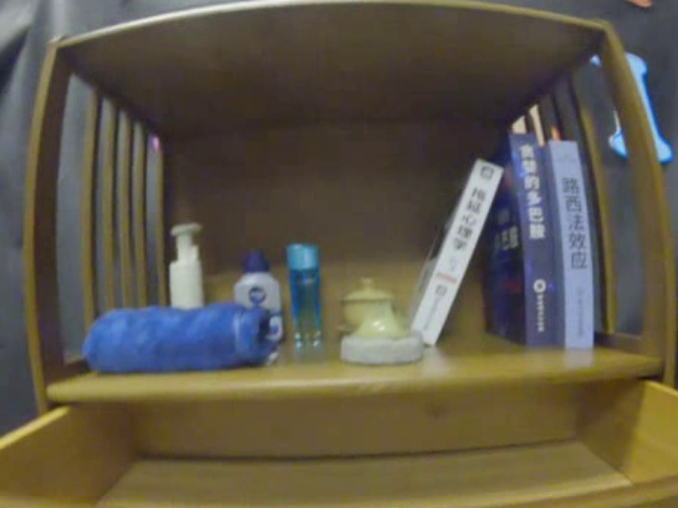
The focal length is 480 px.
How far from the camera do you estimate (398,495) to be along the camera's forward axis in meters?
0.347

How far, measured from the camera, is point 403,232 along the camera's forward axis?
2.341 ft

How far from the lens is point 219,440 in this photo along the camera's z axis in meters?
0.438

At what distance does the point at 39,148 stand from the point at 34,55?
0.630 m

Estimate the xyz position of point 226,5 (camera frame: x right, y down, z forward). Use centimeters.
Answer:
(-10.0, -28.0, 39.3)

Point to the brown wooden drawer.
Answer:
(358, 505)

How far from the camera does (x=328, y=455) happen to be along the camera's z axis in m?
0.439

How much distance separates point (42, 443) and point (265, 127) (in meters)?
0.590

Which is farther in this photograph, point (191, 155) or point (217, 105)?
point (191, 155)

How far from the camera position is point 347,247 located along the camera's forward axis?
0.709 metres

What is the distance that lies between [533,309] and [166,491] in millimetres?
426

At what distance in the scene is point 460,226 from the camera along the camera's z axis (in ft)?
1.776

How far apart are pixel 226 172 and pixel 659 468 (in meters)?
0.694

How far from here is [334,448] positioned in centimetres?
43.8

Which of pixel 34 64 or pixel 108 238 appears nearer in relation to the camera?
pixel 108 238

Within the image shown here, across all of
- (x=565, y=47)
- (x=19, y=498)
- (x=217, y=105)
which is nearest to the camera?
(x=19, y=498)

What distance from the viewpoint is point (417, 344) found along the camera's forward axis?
42.2cm

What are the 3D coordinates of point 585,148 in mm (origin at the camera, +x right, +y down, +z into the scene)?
(267, -149, 477)
